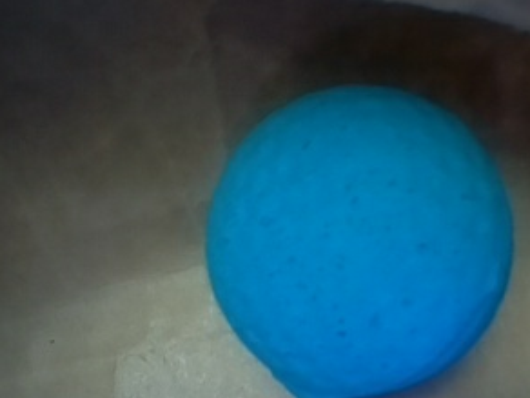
The real-world width of the blue ball is close to 38 mm.
The range from the camera to the blue ball is 66 mm.
